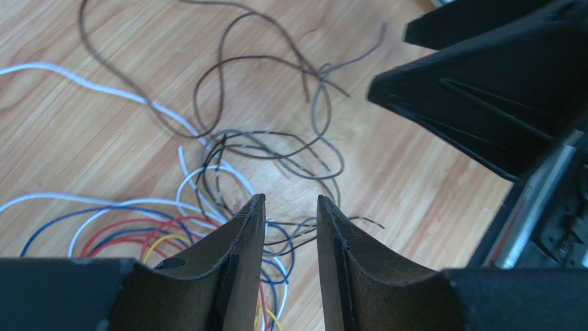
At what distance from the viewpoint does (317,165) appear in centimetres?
25.5

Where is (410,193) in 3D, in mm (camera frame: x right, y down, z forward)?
(103, 25, 283)

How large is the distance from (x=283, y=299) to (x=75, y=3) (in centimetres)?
24.8

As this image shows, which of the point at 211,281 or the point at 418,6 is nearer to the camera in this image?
the point at 211,281

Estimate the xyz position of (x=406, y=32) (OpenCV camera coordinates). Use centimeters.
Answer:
(7.8, -9.2, 22.1)

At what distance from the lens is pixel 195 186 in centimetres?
22.3

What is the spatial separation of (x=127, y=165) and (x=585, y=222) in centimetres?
45.0

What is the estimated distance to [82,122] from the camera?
20.2 centimetres

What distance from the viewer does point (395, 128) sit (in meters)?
0.280

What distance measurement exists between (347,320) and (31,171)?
0.707ft

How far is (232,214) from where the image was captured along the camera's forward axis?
231 millimetres

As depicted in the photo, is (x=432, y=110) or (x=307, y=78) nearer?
(x=432, y=110)

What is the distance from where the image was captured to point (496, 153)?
142 millimetres

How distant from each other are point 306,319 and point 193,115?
176 mm

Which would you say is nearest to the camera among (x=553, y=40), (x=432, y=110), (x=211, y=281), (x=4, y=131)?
(x=211, y=281)

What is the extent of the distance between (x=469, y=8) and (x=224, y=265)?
0.211 metres

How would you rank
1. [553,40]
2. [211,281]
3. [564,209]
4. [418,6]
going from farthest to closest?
1. [564,209]
2. [418,6]
3. [553,40]
4. [211,281]

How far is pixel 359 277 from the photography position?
2.42 inches

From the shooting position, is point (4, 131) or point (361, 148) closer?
point (4, 131)

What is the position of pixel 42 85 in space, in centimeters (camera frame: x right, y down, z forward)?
(-15.6, -5.0, 19.6)

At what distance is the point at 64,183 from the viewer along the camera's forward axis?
0.198 meters

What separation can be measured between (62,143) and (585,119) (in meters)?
0.261

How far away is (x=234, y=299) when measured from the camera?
6.7cm
